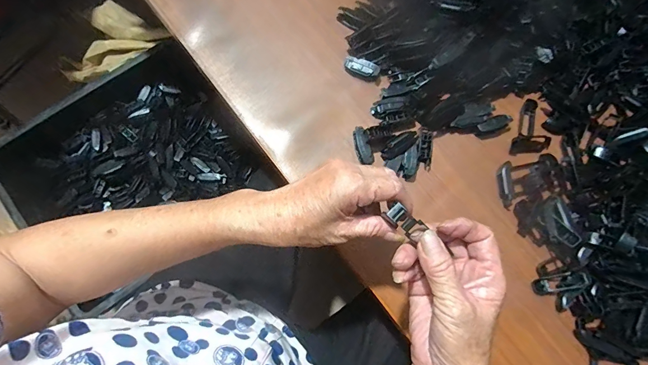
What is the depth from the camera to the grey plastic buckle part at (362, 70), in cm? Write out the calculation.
Opposite edges: (343, 62), (379, 75)
Real span parallel to the image plane ~ 4.9 cm
Span in the image = sqrt((379 - 343)**2 + (75 - 62)**2) = 38 px
Focal length ~ 340 px
Depth = focal length * real span / span in the image = 340 * 4.9 / 38 = 43.8 cm
